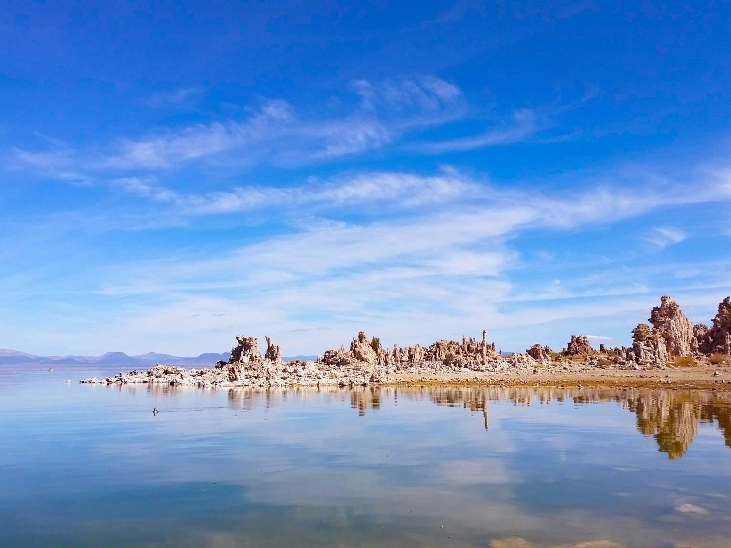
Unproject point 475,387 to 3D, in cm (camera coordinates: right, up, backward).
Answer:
(823, -859, -4503)

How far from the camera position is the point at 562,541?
9087 mm

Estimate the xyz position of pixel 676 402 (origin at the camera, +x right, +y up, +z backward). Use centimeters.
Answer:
(1552, -643, -2999)

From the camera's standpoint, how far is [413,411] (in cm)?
2760

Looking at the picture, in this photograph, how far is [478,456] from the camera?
52.0ft

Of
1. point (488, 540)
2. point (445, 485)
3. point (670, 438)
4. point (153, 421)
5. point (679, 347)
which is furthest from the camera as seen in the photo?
point (679, 347)

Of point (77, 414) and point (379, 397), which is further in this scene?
point (379, 397)

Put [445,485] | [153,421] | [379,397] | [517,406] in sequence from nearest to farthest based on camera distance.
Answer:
[445,485] < [153,421] < [517,406] < [379,397]

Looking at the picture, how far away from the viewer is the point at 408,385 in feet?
159

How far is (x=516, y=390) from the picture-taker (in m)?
41.6

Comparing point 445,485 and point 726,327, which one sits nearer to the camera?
point 445,485

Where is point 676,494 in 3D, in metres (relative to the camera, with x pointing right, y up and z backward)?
(6.01, -4.29, -11.65)

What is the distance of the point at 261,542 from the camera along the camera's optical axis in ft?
29.8

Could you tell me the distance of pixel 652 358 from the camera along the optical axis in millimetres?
55646

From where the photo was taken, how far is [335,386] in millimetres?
48627

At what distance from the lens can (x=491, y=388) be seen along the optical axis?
144 feet

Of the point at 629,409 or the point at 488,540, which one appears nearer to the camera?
the point at 488,540

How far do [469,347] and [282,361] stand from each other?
22781mm

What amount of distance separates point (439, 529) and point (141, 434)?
14.1 meters

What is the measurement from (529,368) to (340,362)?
19.3 metres

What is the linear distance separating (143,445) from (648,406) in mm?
22515

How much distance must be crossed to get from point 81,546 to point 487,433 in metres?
14.1

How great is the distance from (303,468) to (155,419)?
12.9m
